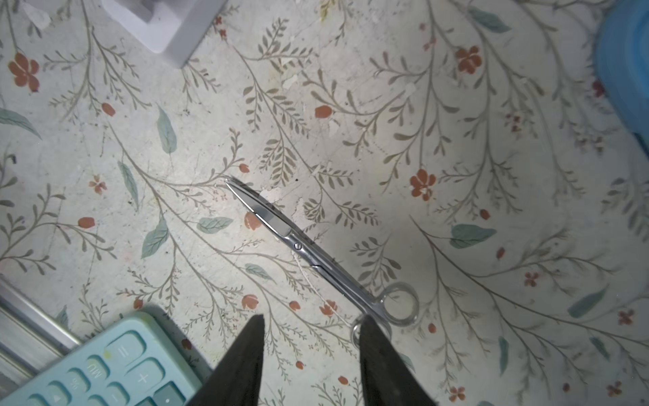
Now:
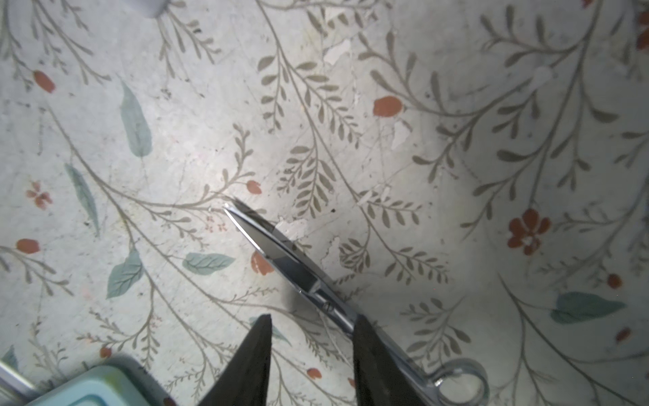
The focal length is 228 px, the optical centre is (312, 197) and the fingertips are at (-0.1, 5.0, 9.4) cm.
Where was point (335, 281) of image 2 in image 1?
[302, 230]
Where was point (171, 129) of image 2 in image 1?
[189, 134]
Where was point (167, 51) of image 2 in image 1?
[187, 87]
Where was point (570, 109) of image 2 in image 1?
[430, 106]
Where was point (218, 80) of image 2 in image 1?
[219, 102]
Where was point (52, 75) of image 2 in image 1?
[114, 105]
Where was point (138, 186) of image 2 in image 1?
[167, 173]
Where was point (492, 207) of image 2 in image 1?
[397, 170]
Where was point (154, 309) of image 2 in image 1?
[176, 264]
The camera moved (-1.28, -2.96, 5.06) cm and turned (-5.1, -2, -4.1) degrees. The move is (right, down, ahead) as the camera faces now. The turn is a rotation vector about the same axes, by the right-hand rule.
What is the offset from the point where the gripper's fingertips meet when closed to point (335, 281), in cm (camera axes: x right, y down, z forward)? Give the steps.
Match in image 1: (302, 230)
Lens distortion: small
Corrected for the turn = (302, 230) rotated by (5.1, 2, 4.1) degrees = (308, 209)
Parallax in y = 209 − 281 = -72 px
Pixels from centre = 209 − 197 = 12 px
Depth = (focal length × move down − pixels from centre × move ahead) ÷ parallax = (228 × (-2.96) − 12 × 5.06) ÷ (-72) = (-674.88 − 60.72) ÷ (-72) = -735.6 ÷ (-72) = 10.2 cm
Right of the camera ≈ 1.0 cm
Down from the camera ≈ 3.5 cm
From the fingertips = (right, down, depth) − fingertips = (1.0, 3.5, 10.2) − (-0.1, 5.0, 9.4) = (1.1, -1.5, 0.8) cm
If I closed now, would that point be between the fingertips? maybe
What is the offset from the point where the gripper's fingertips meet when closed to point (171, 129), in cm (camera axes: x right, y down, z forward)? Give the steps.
Match in image 1: (189, 134)
Lens distortion: small
Corrected for the turn = (189, 134) rotated by (5.1, 2, 4.1) degrees = (201, 104)
Parallax in x = 201 − 171 = 30 px
Pixels from centre = 201 − 312 = -111 px
Depth = (focal length × move right − pixels from centre × move ahead) ÷ parallax = (228 × (-1.28) − (-111) × 5.06) ÷ 30 = (-291.84 − (-561.66)) ÷ 30 = 269.82 ÷ 30 = 9.0 cm
Right of the camera ≈ -5.6 cm
Down from the camera ≈ -2.5 cm
From the fingertips = (right, down, depth) − fingertips = (-5.6, -2.5, 9.0) − (-0.1, 5.0, 9.4) = (-5.5, -7.5, -0.4) cm
If I closed now, would that point be between the fingertips? no
